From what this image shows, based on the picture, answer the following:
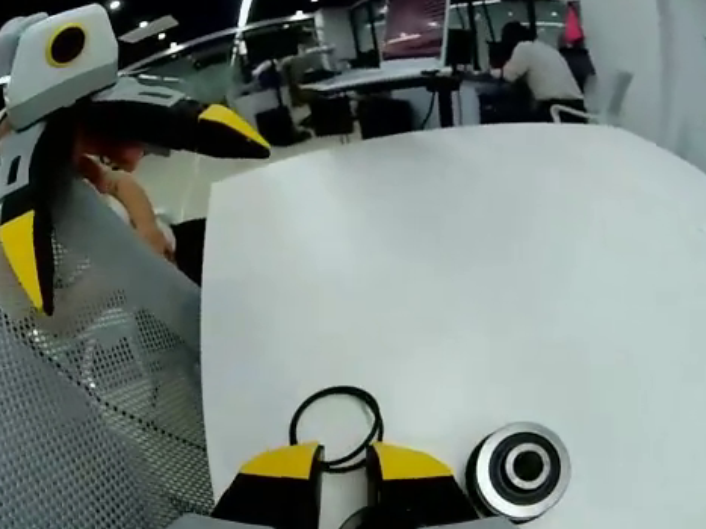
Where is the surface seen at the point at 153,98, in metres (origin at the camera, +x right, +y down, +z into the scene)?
(-0.118, -0.102, 0.146)

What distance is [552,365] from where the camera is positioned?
145mm

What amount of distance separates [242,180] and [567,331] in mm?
430

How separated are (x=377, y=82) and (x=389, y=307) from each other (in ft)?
1.65

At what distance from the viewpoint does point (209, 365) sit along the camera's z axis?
0.17 m

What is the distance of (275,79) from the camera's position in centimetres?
321.9

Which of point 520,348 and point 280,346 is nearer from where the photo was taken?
point 520,348

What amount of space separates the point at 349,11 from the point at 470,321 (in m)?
5.53

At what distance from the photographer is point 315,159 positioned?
461 mm

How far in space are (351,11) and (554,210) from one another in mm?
5399

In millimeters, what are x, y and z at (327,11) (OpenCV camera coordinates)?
(-372, -4029, 3884)

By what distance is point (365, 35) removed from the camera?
4122 millimetres

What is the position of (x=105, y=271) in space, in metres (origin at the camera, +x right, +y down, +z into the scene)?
(-0.173, 0.002, 0.176)

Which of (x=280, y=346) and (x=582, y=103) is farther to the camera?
(x=582, y=103)

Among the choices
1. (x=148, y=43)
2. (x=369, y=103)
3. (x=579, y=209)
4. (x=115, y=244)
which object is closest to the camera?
(x=115, y=244)

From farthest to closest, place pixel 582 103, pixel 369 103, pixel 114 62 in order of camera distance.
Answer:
pixel 369 103 → pixel 582 103 → pixel 114 62

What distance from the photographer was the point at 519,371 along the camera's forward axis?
0.480 feet

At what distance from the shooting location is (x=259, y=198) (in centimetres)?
36.2

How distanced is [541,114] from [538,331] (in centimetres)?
203.1

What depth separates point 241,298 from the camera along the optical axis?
0.719 feet

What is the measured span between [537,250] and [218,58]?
5515mm

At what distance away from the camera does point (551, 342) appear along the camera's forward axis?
157 millimetres

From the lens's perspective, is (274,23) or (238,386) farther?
(274,23)
